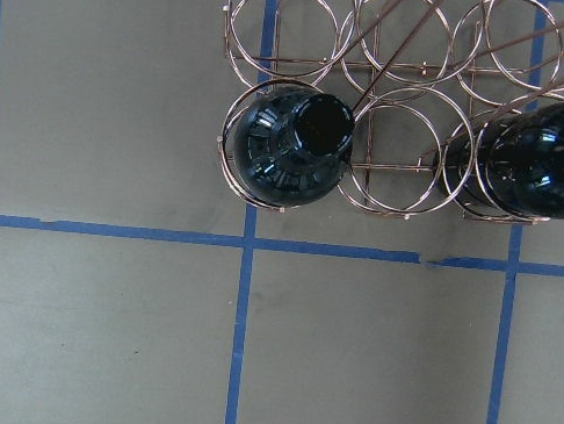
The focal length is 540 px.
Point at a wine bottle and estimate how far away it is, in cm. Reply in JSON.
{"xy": [294, 135], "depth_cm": 22.8}
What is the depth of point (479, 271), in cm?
48.1
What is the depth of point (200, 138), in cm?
47.9
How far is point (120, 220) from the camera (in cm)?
48.5
